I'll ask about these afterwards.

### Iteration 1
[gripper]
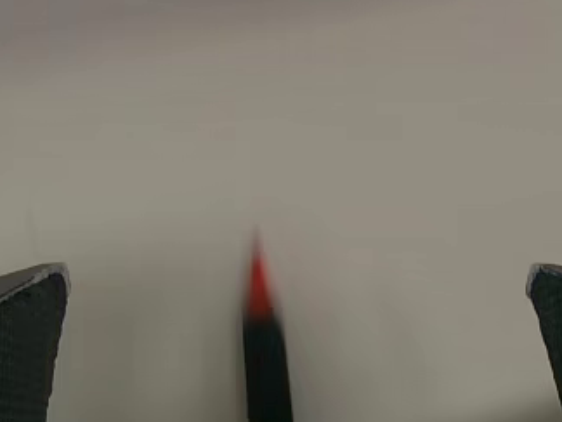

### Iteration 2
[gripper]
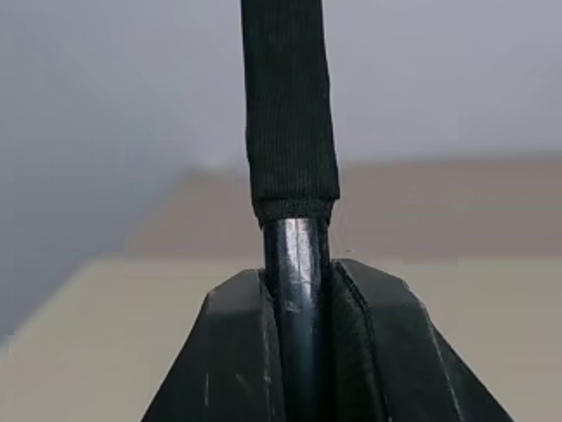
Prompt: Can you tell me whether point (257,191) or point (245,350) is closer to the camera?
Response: Point (245,350).

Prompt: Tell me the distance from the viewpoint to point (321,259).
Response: 3.8 in.

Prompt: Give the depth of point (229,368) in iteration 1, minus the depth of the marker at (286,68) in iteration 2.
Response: 4.6 in.

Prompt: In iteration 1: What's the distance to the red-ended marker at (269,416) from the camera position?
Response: 8.0 in.

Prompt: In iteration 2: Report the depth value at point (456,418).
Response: 2.5 in.

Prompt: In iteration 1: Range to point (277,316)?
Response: 8.9 in.

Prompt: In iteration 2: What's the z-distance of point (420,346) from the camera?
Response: 2.9 in.

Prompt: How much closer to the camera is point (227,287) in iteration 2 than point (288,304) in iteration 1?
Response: 5.5 in.

